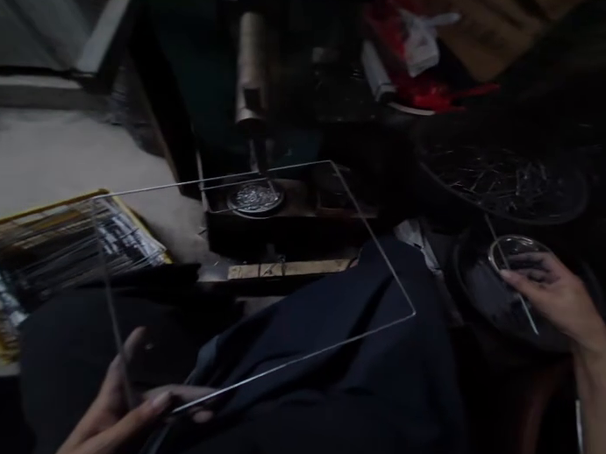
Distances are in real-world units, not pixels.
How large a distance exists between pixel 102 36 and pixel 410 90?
712 mm

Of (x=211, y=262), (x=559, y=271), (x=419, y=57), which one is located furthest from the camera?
(x=211, y=262)

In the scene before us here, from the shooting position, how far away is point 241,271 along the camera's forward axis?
91.8 centimetres

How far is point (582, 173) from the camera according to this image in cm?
59.4

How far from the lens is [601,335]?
27.0 centimetres

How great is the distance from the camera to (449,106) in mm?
762

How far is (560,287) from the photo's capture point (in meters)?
0.297

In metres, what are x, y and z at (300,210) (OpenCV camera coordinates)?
(-0.002, -0.075, 0.916)

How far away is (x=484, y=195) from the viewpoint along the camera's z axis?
24.70 inches

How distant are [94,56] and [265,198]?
1.862 ft

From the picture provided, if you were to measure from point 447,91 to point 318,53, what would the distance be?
515mm

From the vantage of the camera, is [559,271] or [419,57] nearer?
[559,271]

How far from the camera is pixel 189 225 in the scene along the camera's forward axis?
3.647 feet

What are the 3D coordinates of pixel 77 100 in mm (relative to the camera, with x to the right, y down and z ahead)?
(-880, -669, 1158)

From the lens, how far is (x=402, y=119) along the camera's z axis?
761 millimetres

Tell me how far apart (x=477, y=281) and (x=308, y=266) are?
0.499 m

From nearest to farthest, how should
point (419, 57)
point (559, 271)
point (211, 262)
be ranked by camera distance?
point (559, 271) → point (419, 57) → point (211, 262)

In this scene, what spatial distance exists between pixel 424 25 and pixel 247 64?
51.2cm

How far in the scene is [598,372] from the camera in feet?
0.895

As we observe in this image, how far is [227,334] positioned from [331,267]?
19.03 inches

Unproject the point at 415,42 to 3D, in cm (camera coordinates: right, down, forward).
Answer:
(24.8, -54.1, 52.9)
